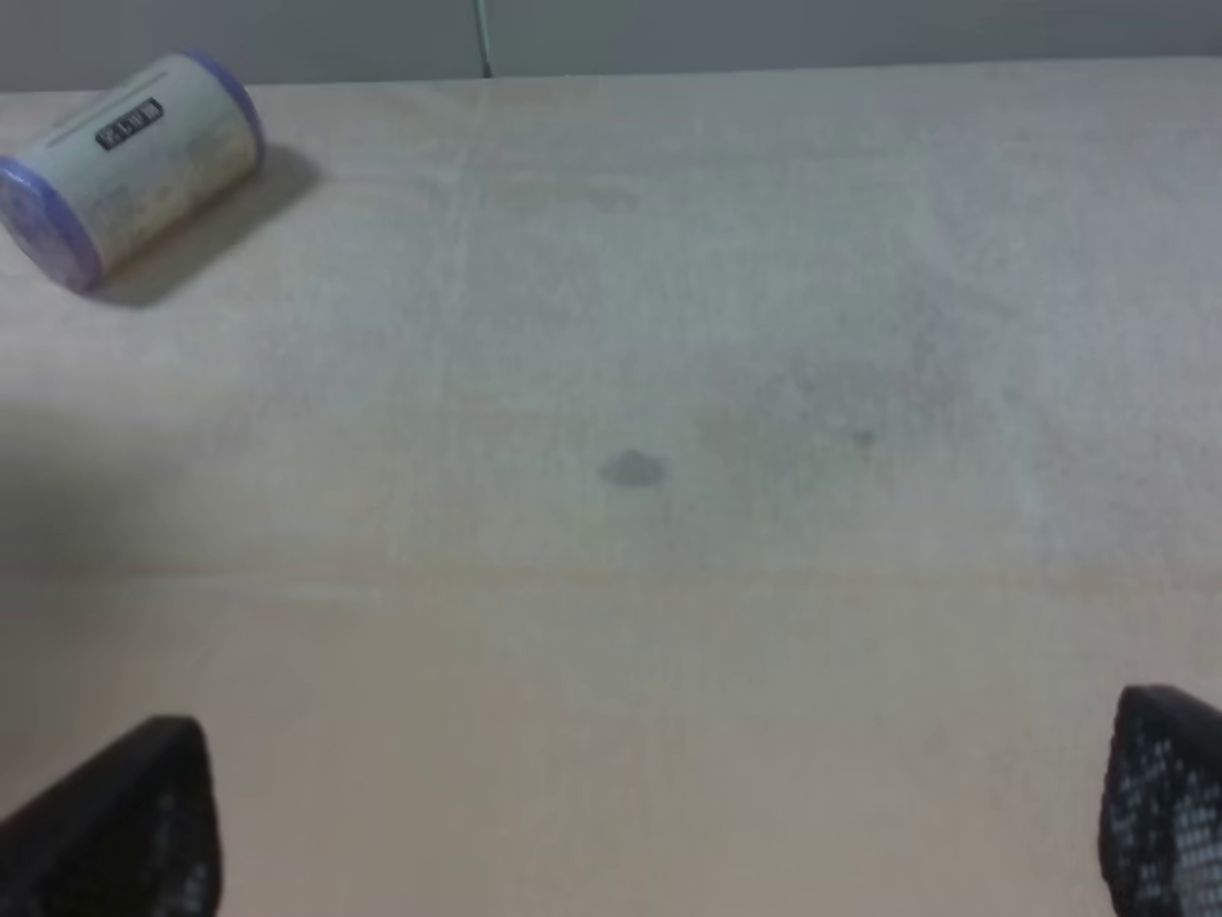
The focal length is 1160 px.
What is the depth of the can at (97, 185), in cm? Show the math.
Real size ≈ 12.7 cm
Edge pixels: (18, 243), (237, 84)
Size in pixels = √((237 - 18)² + (243 - 84)²) = 271 px
Distance from the camera = focal length × real size / size in pixels = 1160 × 12.7 / 271 = 54.4 cm
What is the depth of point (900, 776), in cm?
38.4
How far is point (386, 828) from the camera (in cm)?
37.8
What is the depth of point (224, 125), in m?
0.57
